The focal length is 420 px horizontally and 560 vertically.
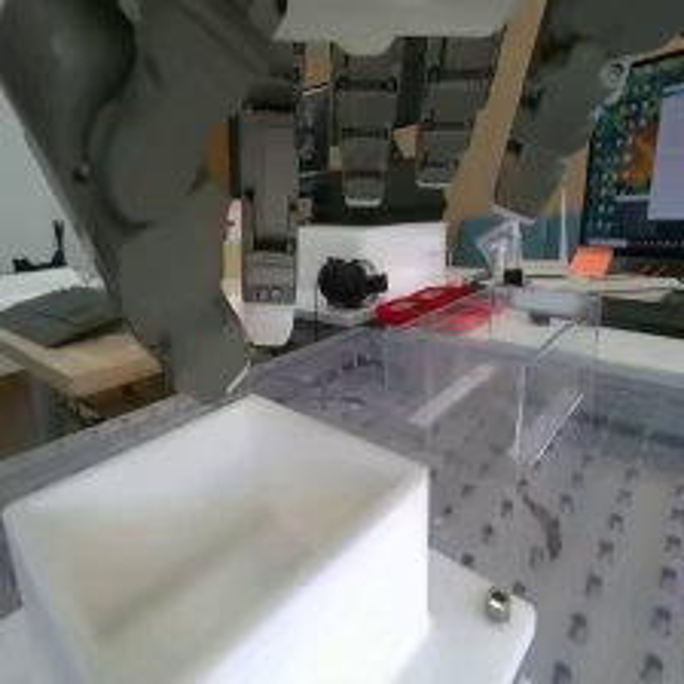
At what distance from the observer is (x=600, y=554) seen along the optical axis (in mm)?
201

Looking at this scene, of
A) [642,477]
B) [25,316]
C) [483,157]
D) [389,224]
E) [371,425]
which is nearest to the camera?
[642,477]

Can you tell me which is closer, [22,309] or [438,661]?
[438,661]

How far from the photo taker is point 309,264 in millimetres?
1352

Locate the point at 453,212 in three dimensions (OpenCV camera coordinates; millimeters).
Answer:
(784, -708, 3062)

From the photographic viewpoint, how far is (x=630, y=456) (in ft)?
0.893

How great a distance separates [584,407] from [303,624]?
1.005 ft

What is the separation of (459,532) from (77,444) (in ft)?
0.967

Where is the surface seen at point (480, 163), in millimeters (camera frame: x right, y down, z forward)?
(932, -925, 2889)

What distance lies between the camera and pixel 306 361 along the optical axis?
47.6 centimetres

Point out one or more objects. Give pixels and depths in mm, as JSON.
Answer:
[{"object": "white container", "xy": [312, 603], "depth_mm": 109}]

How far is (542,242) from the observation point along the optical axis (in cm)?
239.6

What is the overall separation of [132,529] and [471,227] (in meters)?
2.754

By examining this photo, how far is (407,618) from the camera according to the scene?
0.149 metres

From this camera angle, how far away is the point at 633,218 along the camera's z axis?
3.027 feet

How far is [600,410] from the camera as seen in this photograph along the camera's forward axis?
0.336 meters

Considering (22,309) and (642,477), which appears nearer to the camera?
(642,477)

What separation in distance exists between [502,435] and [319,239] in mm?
1110
